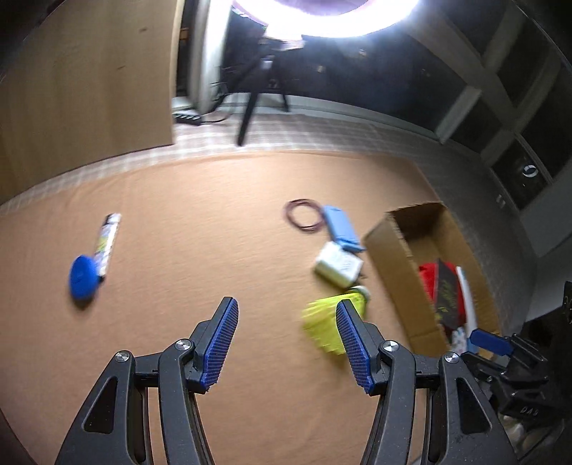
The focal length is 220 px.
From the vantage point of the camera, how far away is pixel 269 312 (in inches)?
8.62

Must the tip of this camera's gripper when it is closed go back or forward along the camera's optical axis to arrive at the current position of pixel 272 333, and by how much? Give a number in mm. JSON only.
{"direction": "forward", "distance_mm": 78}

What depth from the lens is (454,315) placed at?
8.12 inches

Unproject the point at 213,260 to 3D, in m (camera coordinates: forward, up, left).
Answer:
(0.231, -0.019, 0.081)

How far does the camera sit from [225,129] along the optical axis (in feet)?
1.169

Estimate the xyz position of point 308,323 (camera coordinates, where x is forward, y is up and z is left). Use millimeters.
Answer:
(221, -85, -23)

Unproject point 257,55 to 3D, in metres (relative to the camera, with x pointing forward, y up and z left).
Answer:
(0.265, 0.314, 0.049)

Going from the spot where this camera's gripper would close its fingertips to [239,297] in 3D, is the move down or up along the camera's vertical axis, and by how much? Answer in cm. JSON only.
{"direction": "down", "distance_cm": 2.1}

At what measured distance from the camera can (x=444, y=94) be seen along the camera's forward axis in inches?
20.17

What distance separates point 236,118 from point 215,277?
32.7 centimetres

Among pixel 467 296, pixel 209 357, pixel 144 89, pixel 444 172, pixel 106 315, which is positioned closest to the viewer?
pixel 209 357

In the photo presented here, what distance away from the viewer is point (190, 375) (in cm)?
6.2

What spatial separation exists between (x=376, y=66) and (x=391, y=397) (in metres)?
0.671

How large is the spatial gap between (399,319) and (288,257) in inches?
6.61

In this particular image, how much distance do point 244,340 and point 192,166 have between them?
0.812ft

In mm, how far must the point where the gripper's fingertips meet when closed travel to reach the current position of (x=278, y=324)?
98

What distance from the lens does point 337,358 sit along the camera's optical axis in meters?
0.209

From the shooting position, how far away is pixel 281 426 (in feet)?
0.526

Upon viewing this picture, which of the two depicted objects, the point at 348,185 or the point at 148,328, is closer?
the point at 148,328

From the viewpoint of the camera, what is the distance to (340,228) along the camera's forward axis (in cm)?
27.7

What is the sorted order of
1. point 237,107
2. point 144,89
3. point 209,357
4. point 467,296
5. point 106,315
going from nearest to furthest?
point 209,357 < point 106,315 < point 144,89 < point 467,296 < point 237,107

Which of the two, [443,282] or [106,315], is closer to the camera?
[106,315]

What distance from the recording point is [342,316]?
0.352ft

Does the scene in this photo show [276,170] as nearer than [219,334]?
No

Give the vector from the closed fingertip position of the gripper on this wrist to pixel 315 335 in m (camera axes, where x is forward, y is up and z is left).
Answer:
(0.086, -0.063, -0.031)

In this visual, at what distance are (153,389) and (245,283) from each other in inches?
6.02

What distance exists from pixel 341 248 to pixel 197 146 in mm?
277
